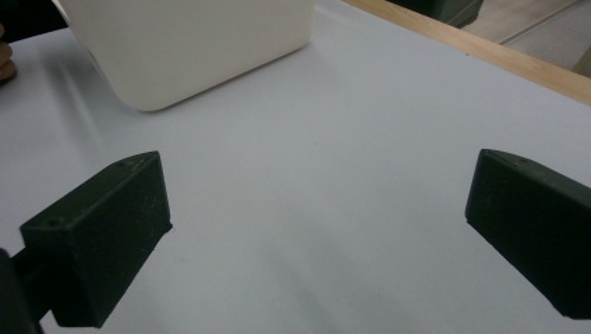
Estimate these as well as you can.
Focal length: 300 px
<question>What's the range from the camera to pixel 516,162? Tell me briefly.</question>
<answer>Looking through the camera, pixel 516,162 is about 3.1 inches away.</answer>
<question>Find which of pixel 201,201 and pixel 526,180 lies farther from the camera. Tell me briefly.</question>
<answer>Of pixel 201,201 and pixel 526,180, the camera is farther from pixel 201,201.</answer>
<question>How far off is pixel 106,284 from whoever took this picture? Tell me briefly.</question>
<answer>The range from the camera to pixel 106,284 is 2.5 inches.</answer>
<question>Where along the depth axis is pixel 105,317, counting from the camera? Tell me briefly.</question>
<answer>The range from the camera to pixel 105,317 is 2.5 inches.</answer>
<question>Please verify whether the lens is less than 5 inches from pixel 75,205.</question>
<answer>Yes</answer>
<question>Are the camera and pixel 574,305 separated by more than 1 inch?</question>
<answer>Yes</answer>
